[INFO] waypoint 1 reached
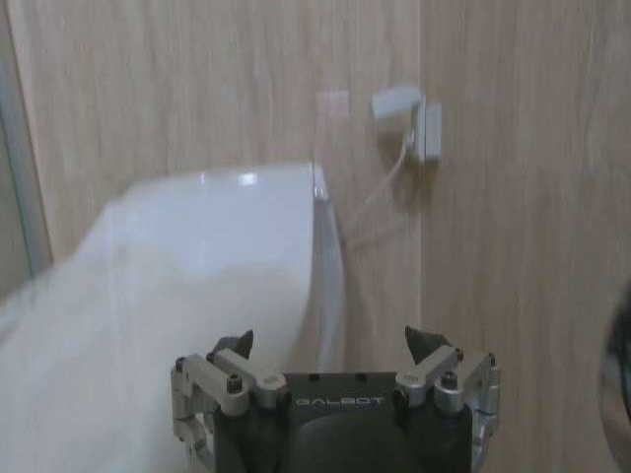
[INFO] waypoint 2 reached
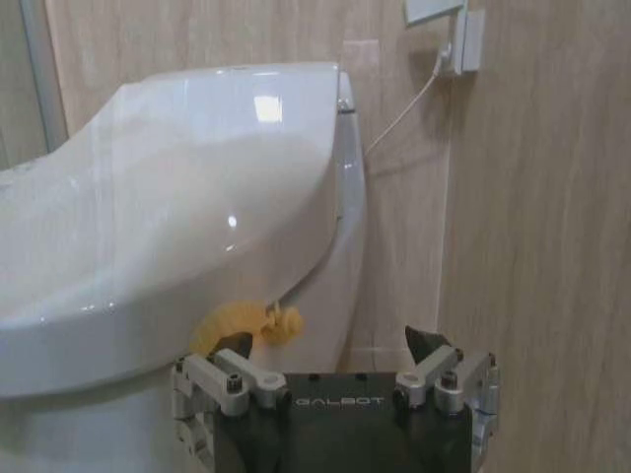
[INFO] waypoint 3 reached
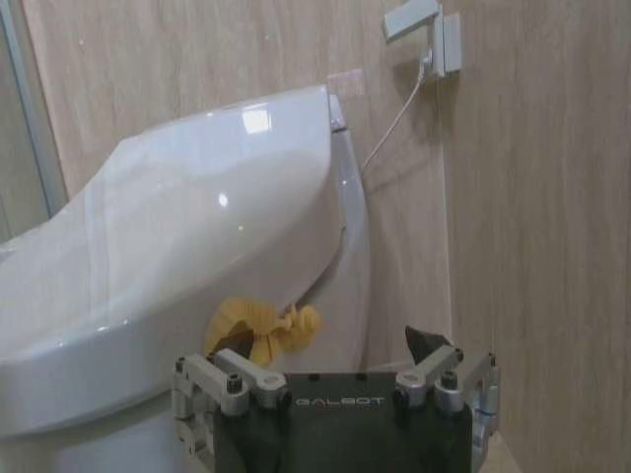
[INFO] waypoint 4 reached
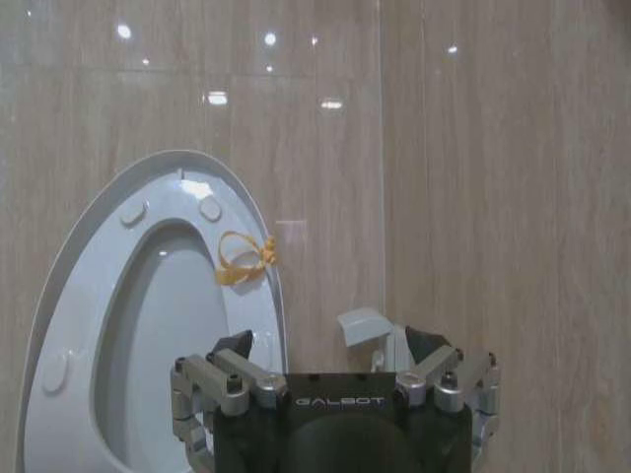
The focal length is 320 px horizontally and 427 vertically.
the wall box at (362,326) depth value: 74.1 cm
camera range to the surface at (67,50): 78.2 cm
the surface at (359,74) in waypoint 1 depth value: 82.7 cm
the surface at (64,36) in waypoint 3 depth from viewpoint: 81.6 cm
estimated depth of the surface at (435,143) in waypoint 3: 80.2 cm
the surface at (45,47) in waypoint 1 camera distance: 80.2 cm
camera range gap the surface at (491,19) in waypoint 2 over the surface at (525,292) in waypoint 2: 11.3 cm
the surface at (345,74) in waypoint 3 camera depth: 81.0 cm
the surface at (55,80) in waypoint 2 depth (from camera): 81.4 cm
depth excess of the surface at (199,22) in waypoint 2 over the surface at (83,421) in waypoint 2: 59.4 cm
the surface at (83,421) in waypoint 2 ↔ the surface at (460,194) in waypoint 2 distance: 79.4 cm
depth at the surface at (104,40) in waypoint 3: 81.6 cm
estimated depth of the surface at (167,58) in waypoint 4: 82.1 cm
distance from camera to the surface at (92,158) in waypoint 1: 82.9 cm
